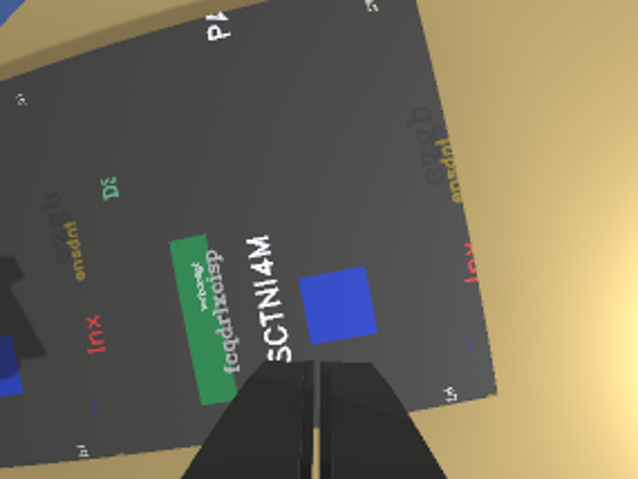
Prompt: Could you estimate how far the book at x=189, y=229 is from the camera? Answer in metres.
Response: Its depth is about 0.212 m.

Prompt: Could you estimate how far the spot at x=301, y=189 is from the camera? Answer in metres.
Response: Its depth is about 0.208 m.

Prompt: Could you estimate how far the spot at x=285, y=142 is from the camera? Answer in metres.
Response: Its depth is about 0.209 m.

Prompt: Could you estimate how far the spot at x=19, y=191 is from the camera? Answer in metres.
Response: Its depth is about 0.219 m.

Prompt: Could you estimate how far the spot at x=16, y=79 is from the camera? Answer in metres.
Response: Its depth is about 0.221 m.

